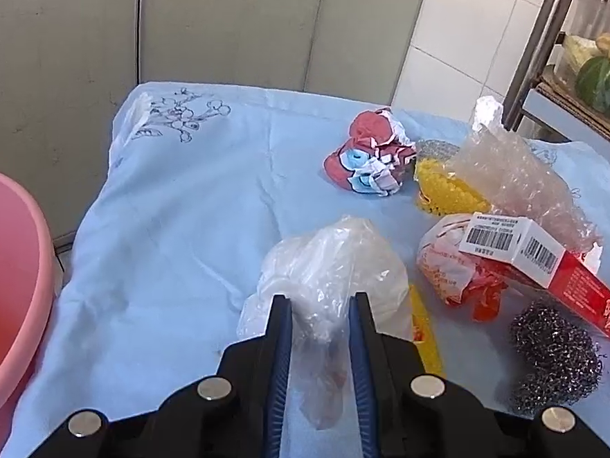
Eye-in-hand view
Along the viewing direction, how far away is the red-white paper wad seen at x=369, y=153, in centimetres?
About 30 cm
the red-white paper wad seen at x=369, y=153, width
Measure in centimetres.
About 5 cm
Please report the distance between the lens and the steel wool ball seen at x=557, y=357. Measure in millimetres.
About 189 mm
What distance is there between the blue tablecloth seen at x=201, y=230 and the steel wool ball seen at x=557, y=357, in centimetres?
About 22 cm
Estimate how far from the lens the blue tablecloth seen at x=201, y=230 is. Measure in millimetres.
About 255 mm
